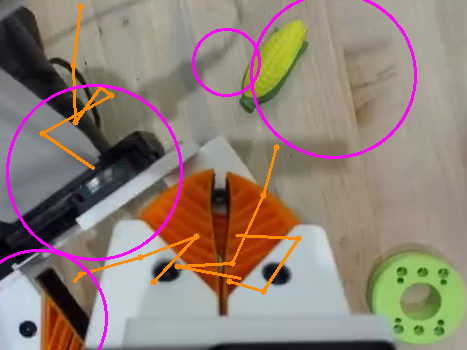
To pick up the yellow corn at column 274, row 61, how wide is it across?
3.5cm
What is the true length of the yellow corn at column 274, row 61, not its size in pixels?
9.4cm
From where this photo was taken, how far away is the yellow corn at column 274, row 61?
33.3cm
